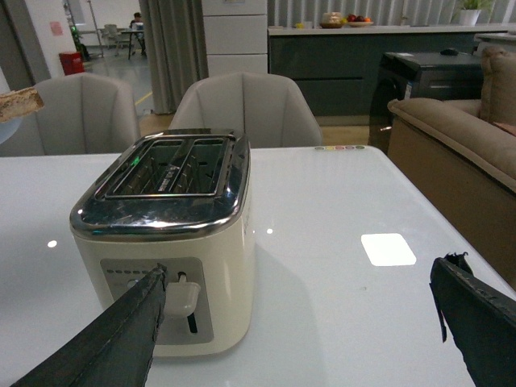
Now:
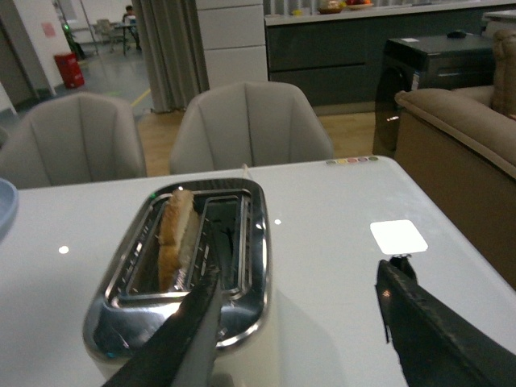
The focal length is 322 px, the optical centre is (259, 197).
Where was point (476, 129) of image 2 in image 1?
[461, 133]
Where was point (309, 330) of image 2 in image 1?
[285, 278]
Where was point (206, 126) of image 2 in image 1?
[203, 111]
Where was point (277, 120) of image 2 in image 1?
[271, 110]
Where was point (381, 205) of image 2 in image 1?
[364, 183]
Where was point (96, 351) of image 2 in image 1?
[82, 231]
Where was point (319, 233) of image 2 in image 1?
[302, 203]
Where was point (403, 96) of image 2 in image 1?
[395, 104]
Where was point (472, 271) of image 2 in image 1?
[443, 238]
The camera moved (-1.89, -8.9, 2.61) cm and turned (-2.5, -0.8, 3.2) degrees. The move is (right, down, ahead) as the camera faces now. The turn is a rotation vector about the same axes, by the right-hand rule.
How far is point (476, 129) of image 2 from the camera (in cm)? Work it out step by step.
Same point in image 1: (461, 133)
Lens distortion: small
Corrected for the turn = (461, 133) rotated by (2.5, 0.8, -3.2) degrees = (465, 106)
Parallax in y = 106 - 129 = -23 px
Pixels from centre = 106 - 197 = -91 px
Depth = (focal length * move down - pixels from centre * move ahead) / parallax = (322 * (-8.9) - (-91) * 2.61) / (-23) = (-2865.8 - (-237.51)) / (-23) = -2628.29 / (-23) = 114.3 cm
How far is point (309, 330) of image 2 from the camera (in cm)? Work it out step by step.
Same point in image 1: (285, 278)
Lens distortion: small
Corrected for the turn = (285, 278) rotated by (2.5, 0.8, -3.2) degrees = (293, 262)
Parallax in y = 262 - 330 = -68 px
Pixels from centre = 262 - 197 = 65 px
Depth = (focal length * move down - pixels from centre * move ahead) / parallax = (322 * (-8.9) - 65 * 2.61) / (-68) = (-2865.8 - 169.65) / (-68) = -3035.45 / (-68) = 44.6 cm
